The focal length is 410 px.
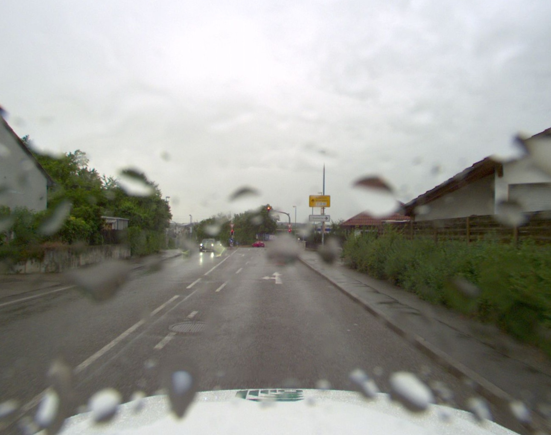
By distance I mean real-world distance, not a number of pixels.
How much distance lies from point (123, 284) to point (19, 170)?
11165 millimetres

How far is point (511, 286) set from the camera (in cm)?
605

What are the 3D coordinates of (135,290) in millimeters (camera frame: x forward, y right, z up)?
(11469, -3971, -2037)

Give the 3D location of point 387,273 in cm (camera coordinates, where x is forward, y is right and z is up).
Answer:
(1204, 322, -160)

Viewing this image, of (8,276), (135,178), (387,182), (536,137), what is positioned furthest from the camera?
(135,178)

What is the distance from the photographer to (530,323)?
18.2 feet

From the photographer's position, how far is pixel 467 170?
13.4m

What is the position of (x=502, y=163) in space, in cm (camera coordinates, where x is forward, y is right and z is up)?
(1294, 692, 161)

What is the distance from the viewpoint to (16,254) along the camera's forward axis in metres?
14.4

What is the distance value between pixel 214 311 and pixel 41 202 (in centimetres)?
1687

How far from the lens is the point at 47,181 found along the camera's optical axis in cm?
2105

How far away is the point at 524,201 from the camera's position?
1317cm

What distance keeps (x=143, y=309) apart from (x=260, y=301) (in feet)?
8.49

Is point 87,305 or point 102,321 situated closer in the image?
point 102,321

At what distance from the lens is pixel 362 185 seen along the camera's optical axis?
3130 centimetres

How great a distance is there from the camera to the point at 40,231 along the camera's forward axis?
15501mm

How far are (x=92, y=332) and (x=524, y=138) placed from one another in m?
12.6

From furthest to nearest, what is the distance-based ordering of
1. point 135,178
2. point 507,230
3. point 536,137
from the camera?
point 135,178 → point 536,137 → point 507,230

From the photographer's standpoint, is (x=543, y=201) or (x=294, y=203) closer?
(x=543, y=201)

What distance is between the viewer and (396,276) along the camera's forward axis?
38.4ft

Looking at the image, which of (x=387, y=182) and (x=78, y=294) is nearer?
(x=78, y=294)

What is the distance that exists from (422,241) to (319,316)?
470cm

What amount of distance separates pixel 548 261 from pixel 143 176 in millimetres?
52153
